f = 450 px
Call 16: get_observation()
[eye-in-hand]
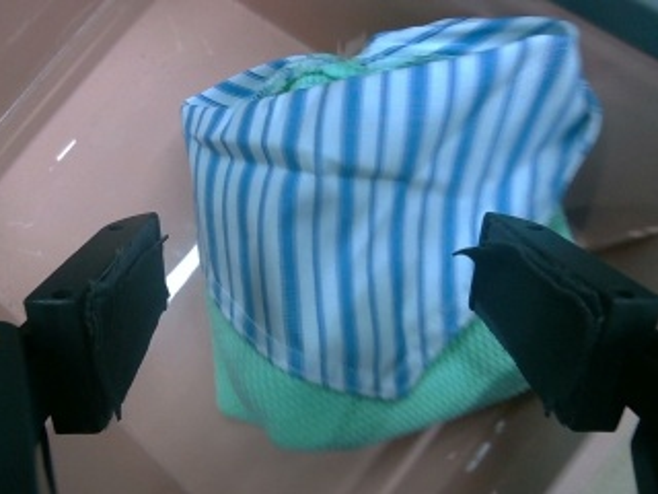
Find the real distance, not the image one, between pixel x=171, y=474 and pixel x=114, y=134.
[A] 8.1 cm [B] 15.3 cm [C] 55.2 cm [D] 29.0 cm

B

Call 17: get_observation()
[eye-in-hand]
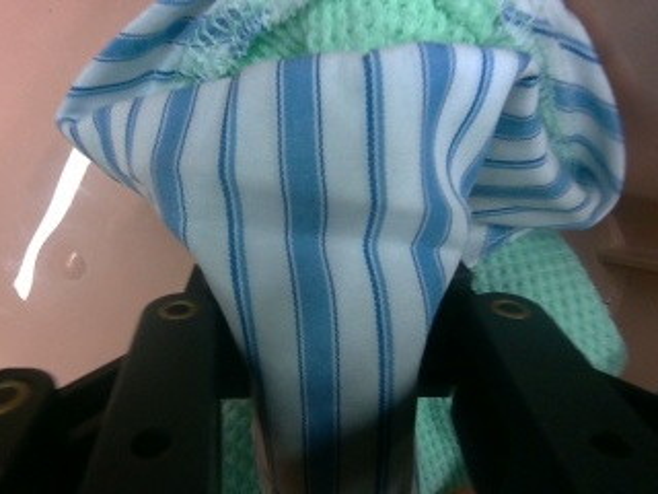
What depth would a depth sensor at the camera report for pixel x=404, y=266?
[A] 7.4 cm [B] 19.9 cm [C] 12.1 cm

A

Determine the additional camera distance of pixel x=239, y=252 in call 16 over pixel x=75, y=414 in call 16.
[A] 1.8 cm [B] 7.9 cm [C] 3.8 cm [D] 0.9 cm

B

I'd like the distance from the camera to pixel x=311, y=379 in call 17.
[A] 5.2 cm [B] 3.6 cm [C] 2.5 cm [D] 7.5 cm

D

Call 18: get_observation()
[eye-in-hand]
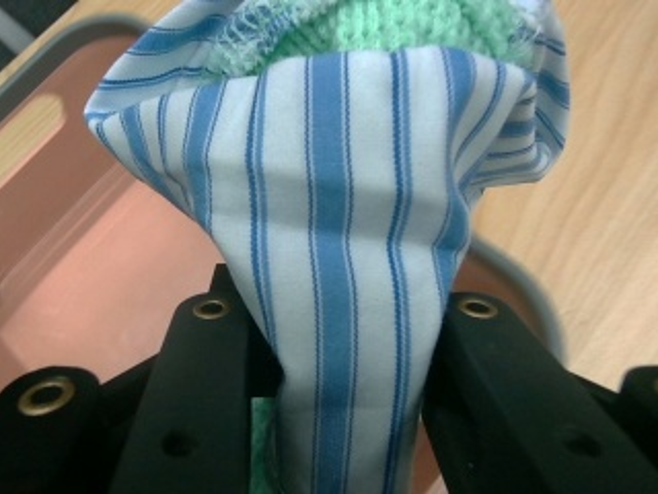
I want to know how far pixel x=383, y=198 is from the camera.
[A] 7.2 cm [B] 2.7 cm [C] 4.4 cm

A

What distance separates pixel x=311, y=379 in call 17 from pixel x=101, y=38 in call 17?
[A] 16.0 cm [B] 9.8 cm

B

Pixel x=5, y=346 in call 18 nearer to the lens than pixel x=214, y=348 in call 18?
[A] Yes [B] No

B

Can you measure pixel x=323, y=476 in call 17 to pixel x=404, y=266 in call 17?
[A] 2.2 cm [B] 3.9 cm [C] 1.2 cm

B

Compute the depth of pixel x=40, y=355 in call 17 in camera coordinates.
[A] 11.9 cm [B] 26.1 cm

A

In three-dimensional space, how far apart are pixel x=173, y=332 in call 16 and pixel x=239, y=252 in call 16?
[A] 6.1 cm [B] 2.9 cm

A

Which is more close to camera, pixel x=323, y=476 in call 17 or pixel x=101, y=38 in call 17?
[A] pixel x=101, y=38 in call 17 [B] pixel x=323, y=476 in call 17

B

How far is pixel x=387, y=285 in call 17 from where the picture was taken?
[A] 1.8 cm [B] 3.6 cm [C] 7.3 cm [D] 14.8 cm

C

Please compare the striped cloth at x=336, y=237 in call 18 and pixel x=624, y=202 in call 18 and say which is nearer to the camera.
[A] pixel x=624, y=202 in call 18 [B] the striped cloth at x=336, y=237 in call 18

B

